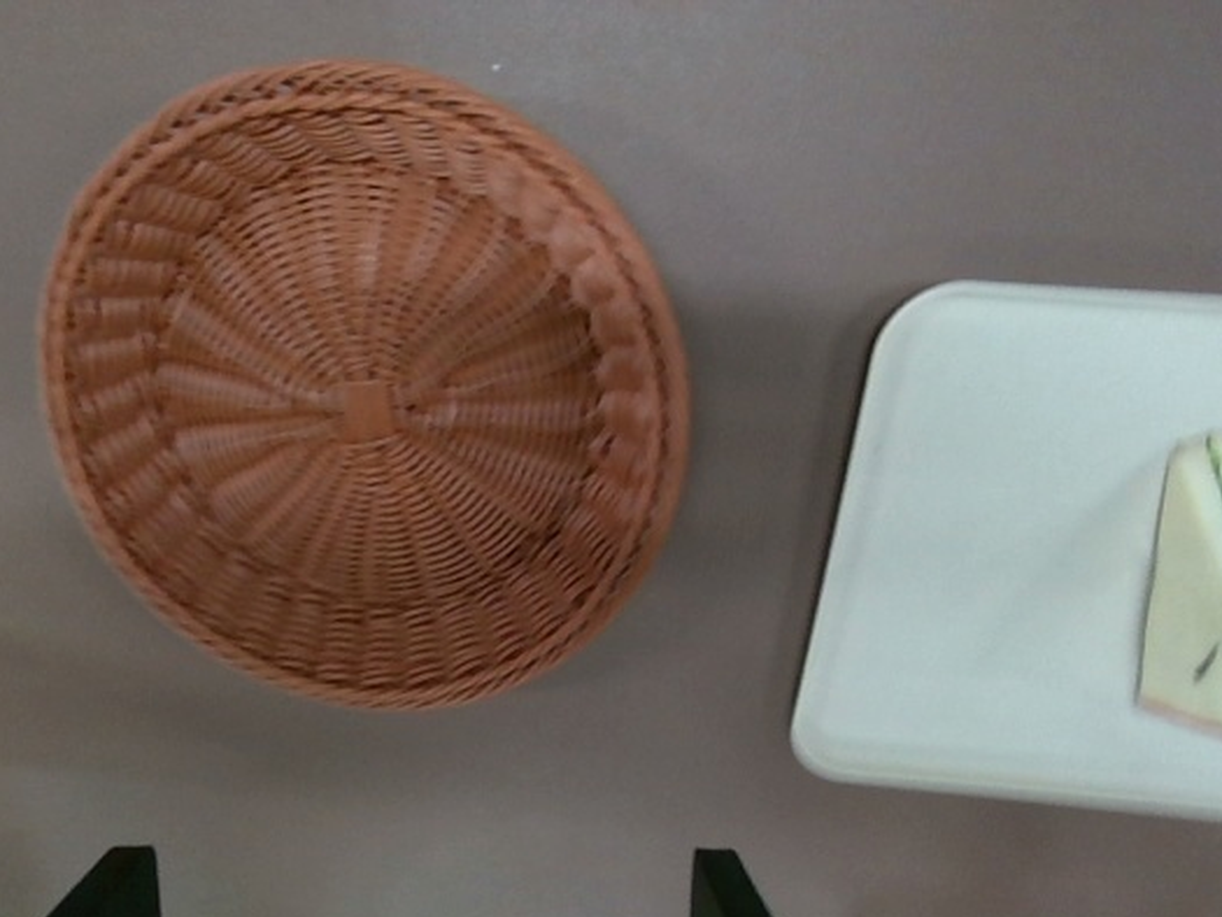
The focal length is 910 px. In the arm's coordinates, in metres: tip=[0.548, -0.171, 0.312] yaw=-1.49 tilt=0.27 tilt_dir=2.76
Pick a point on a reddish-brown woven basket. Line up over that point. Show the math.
Reddish-brown woven basket: at (366, 361)
Spot straight below the gripper: (547, 432)
Offset right in the image ≈ -0.087 m
Offset up in the image ≈ 0.033 m
Image right, in the arm's axes = (cos(yaw), sin(yaw)) = (cos(-1.49), sin(-1.49)) = (0.081, -0.997)
Image up, in the arm's axes = (-sin(yaw), cos(yaw)) = (0.997, 0.081)
Move = offset right × image right + offset up × image up = -0.087 × (0.081, -0.997) + 0.033 × (0.997, 0.081) = (0.026, 0.089) m
Goal = tip + move = (0.548, -0.171) + (0.026, 0.089) = (0.574, -0.082) m
Distance to move = √(0.026² + 0.089²) = 0.093 m
Lined up already (within 0.02 m)? 0.093 ≥ 0.02, so no
